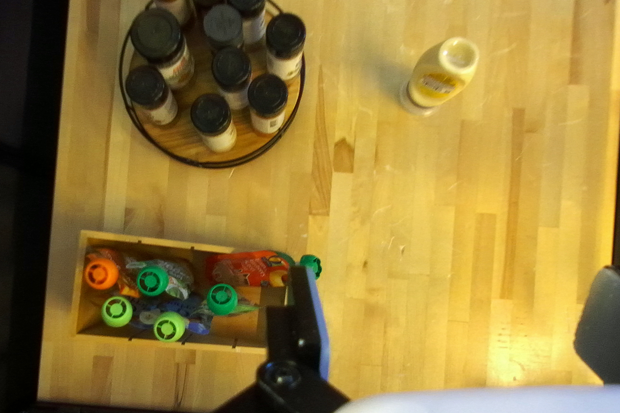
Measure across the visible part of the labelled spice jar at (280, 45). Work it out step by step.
Physical size ≈ 4.2 cm
Edges: (265, 43), (303, 49)
Apparent size = sqrt((303 - 265)^2 + (49 - 43)^2) = 38 px
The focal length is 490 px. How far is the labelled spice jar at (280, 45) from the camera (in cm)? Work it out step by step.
Distance from the camera = focal length * physical size / apparent size = 490 * 4.2 / 38 = 54.2 cm
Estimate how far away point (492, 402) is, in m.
0.08
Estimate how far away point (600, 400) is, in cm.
7.8
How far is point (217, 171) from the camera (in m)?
0.67
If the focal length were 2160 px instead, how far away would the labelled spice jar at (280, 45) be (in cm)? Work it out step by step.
Distance from the camera = focal length * physical size / apparent size = 2160 * 4.2 / 38 = 238.7 cm
